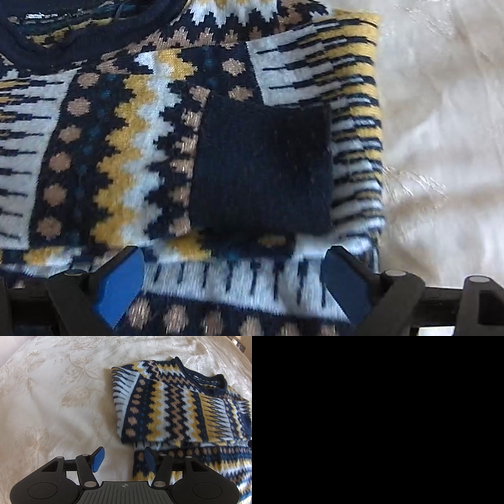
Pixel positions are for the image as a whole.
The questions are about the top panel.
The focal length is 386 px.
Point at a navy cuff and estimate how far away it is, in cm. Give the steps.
Position in the image: (262, 168)
Edges: (194, 164), (332, 175)
Span in pixels = sqrt((332 - 194)^2 + (175 - 164)^2) = 138 px
Real span: about 6.6 cm
Distance from the camera = focal length * real span / span in pixels = 386 * 6.6 / 138 = 18.5 cm
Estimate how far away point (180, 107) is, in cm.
19.9
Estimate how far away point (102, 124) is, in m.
0.198
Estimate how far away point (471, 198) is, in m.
0.182
